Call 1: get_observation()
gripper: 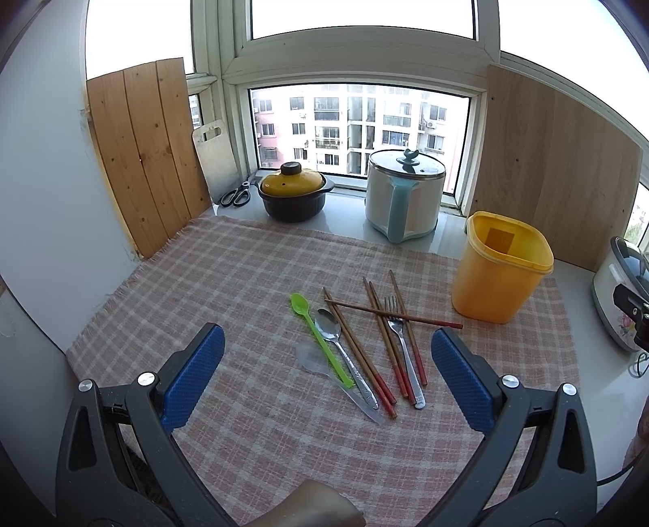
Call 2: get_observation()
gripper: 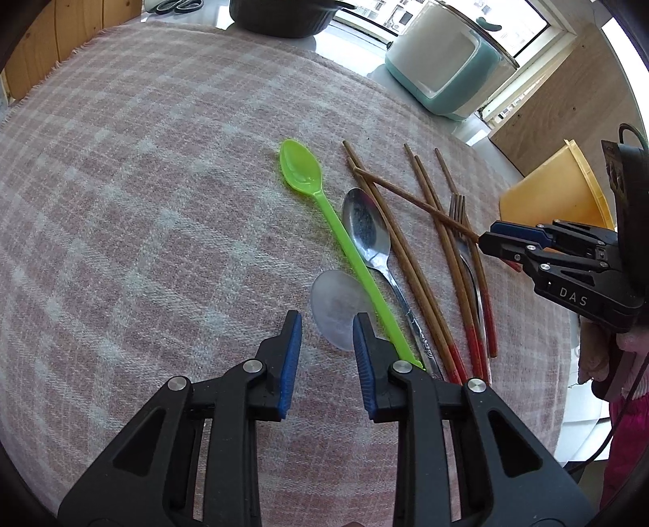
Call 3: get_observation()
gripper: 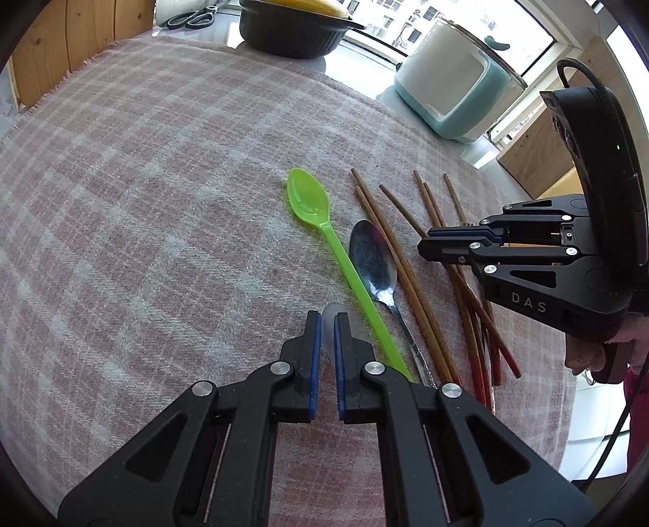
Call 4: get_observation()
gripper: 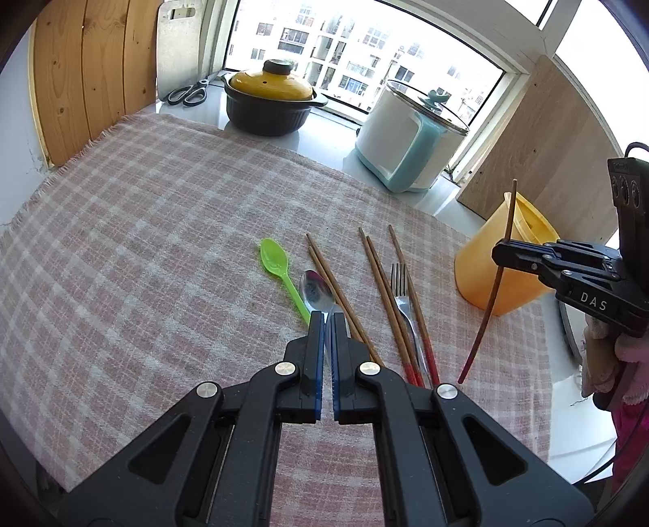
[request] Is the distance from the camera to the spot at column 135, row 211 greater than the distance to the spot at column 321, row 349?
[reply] Yes
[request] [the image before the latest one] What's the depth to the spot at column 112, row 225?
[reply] Around 108 mm
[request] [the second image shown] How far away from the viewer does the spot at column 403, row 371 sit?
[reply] Around 72 mm
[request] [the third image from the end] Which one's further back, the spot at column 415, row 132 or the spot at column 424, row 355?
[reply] The spot at column 415, row 132
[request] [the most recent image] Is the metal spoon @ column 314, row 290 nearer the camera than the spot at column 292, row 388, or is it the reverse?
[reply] The spot at column 292, row 388
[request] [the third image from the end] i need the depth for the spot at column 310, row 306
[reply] Around 133 mm
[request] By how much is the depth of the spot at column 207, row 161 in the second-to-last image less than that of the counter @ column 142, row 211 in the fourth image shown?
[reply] 80 mm
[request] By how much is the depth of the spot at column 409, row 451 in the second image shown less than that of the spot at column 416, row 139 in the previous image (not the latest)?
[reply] 211 mm
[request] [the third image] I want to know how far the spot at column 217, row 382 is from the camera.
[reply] Around 103 mm
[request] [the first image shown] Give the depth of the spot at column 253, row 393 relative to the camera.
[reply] Around 279 mm
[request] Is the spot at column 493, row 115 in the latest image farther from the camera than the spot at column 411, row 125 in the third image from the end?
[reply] Yes
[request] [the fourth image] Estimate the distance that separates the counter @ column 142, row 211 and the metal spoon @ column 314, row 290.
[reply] Around 216 mm
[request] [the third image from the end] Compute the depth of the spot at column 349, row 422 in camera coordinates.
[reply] Around 117 mm
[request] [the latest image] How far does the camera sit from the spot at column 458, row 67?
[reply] Around 374 mm
